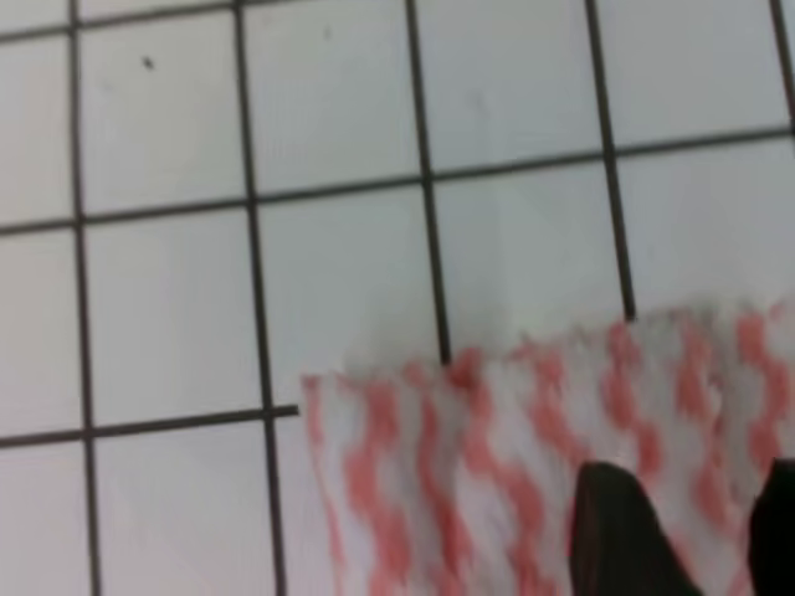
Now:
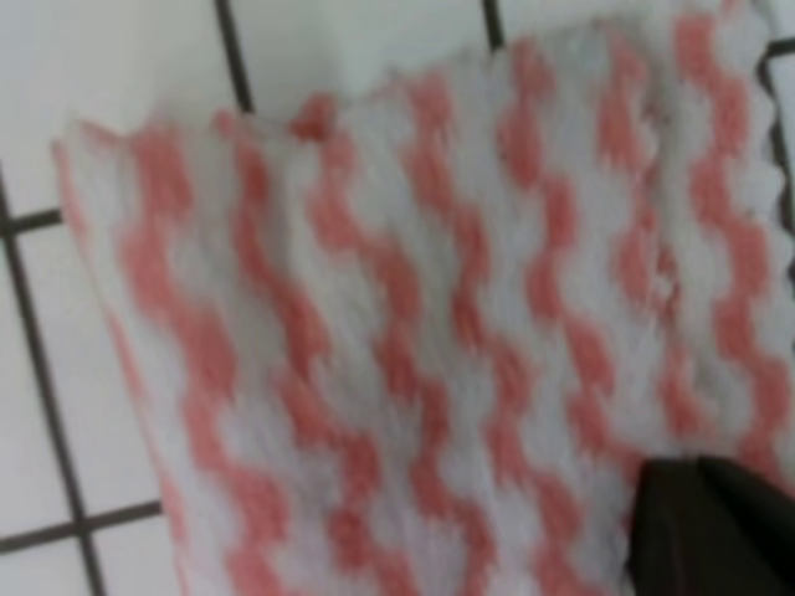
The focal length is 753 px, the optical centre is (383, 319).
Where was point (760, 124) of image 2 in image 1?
out of view
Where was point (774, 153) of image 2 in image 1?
out of view
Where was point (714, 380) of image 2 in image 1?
out of view
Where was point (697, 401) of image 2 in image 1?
out of view
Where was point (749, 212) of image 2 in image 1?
out of view
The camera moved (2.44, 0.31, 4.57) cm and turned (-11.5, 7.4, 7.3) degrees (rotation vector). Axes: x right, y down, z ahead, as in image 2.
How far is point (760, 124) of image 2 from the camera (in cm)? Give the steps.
In image 1: out of view, so can't triangulate
Estimated depth ~ 12.8 cm
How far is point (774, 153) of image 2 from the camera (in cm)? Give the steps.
In image 1: out of view, so can't triangulate
Estimated depth ~ 12.7 cm
